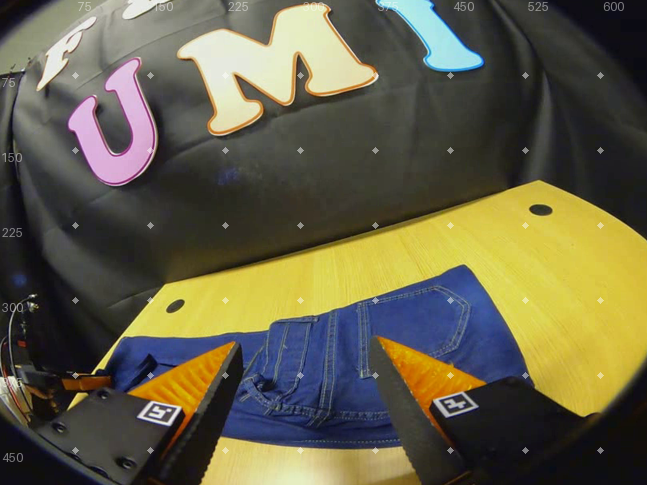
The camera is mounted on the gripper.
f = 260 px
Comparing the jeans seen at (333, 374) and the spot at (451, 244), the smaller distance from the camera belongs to the jeans seen at (333, 374).
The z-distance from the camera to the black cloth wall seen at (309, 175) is 50.0 centimeters.
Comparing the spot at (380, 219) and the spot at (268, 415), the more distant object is the spot at (380, 219).
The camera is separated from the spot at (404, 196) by 53.4 centimeters.
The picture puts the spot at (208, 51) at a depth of 35.3 centimeters.
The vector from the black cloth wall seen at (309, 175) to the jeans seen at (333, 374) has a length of 40.9 centimeters.
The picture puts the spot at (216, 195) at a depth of 50.3 centimeters.
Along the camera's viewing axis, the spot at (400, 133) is 46.6 centimeters out.
